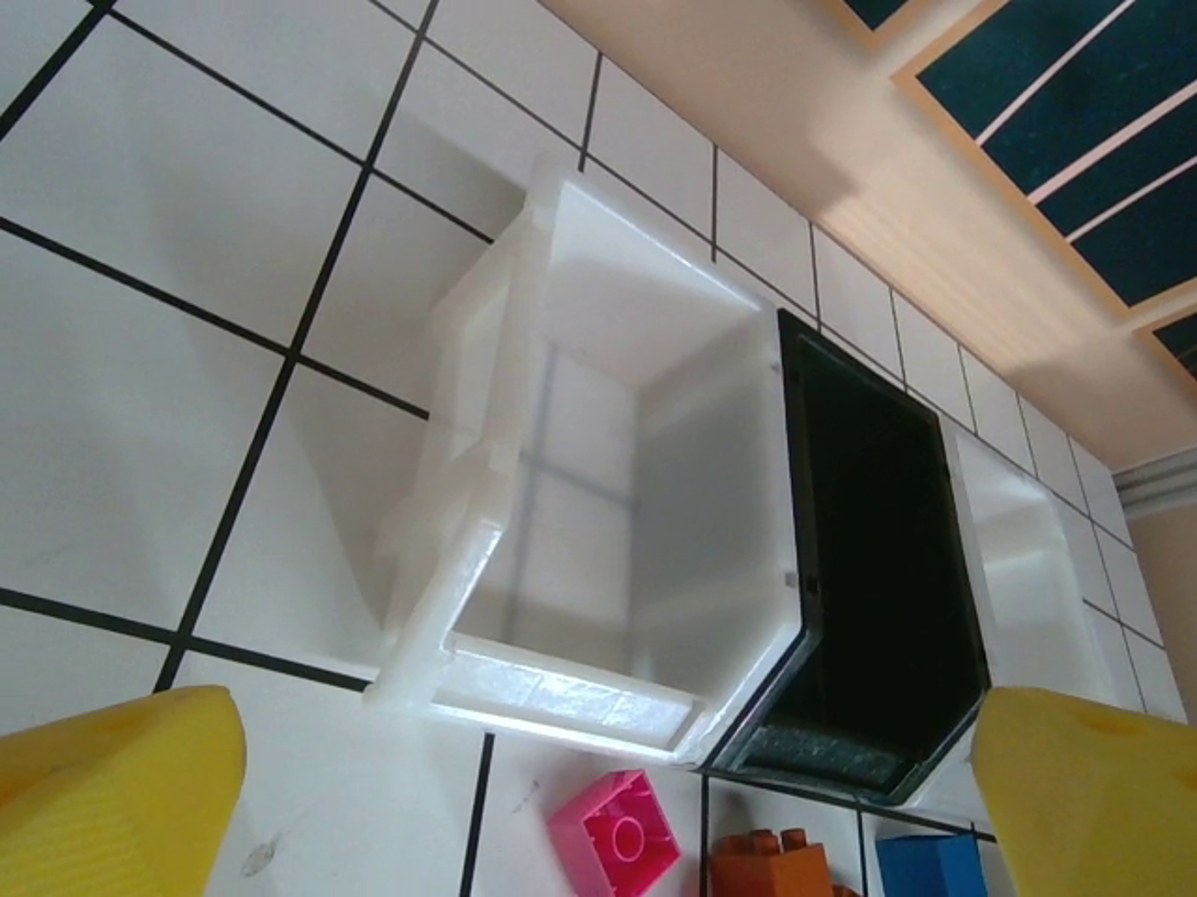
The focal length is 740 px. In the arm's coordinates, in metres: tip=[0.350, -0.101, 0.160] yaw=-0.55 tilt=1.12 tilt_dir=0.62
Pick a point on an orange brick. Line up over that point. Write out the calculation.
Orange brick: pixel (767, 866)
Going straight down, the gripper lands at: (249, 799)
Offset right in the picture ≈ 0.171 m
Offset up in the picture ≈ -0.015 m
Picture right, in the arm's axes = (cos(yaw), sin(yaw)) = (cos(-0.55), sin(-0.55)) = (0.853, -0.523)
Picture up, in the arm's axes = (-sin(yaw), cos(yaw)) = (0.523, 0.853)
Move = offset right * picture right + offset up * picture up = 0.171 * (0.853, -0.523) + (-0.015) * (0.523, 0.853) = (0.138, -0.102) m
Goal = tip + move = (0.350, -0.101) + (0.138, -0.102) = (0.488, -0.203) m
Distance to move = sqrt(0.138^2 + (-0.102)^2) = 0.172 m
Lined up already (within 0.02 m)? 0.172 >= 0.02, so no
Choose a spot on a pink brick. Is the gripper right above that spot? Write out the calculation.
Pink brick: pixel (623, 836)
Going straight down, the gripper lands at: (249, 799)
Offset right in the picture ≈ 0.115 m
Offset up in the picture ≈ -0.006 m
Picture right, in the arm's axes = (cos(yaw), sin(yaw)) = (cos(-0.55), sin(-0.55)) = (0.853, -0.523)
Picture up, in the arm's axes = (-sin(yaw), cos(yaw)) = (0.523, 0.853)
Move = offset right * picture right + offset up * picture up = 0.115 * (0.853, -0.523) + (-0.006) * (0.523, 0.853) = (0.095, -0.065) m
Goal = tip + move = (0.350, -0.101) + (0.095, -0.065) = (0.445, -0.166) m
Distance to move = sqrt(0.095^2 + (-0.065)^2) = 0.115 m
Lined up (within 0.02 m)? 0.115 >= 0.02, so no
